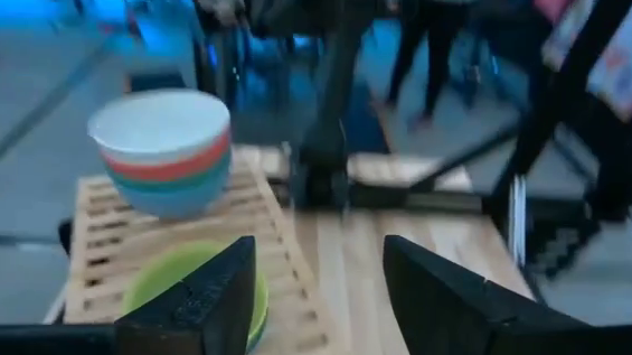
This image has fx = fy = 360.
Seen from the wrist camera, the white bowl at (156, 125) is offset from the fingertips by 15.4 centimeters left.
Measured at the fingertips, my distance to the blue bowl at (180, 203) is 32.4 centimeters.
The white bowl at (156, 125) appears at a camera distance of 39.3 centimeters.
